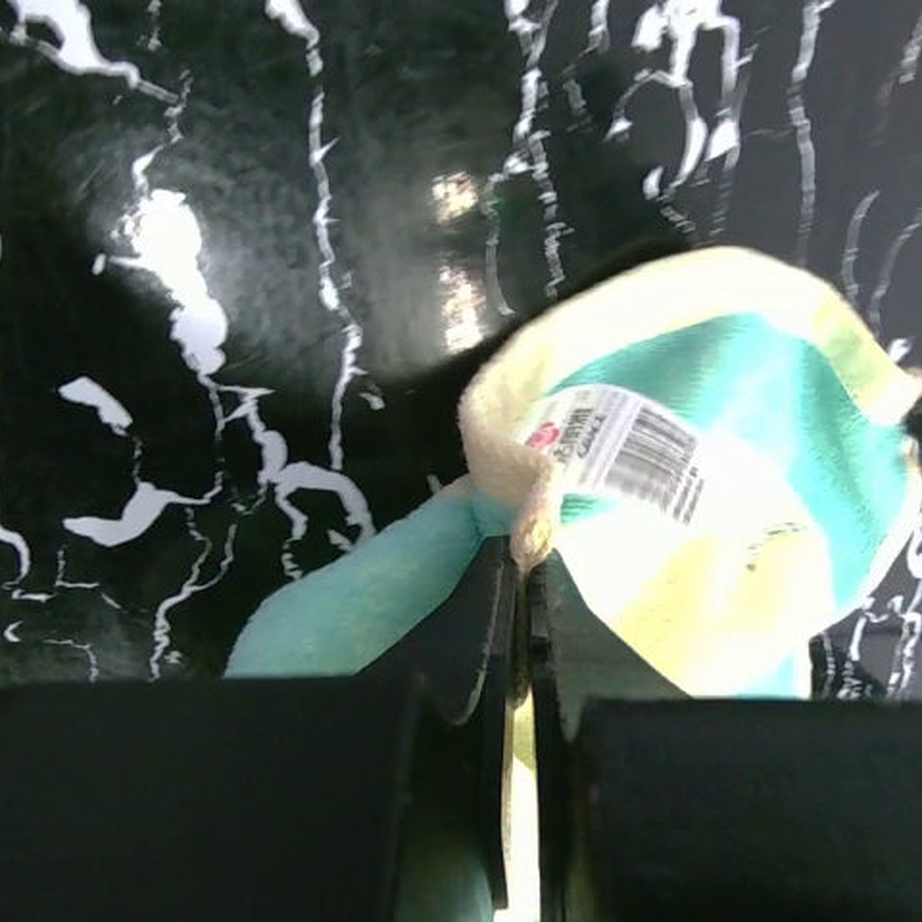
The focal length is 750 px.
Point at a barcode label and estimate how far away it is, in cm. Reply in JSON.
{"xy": [619, 442], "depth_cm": 18.6}
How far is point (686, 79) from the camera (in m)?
0.166
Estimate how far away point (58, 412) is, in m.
0.115
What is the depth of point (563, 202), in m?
0.157
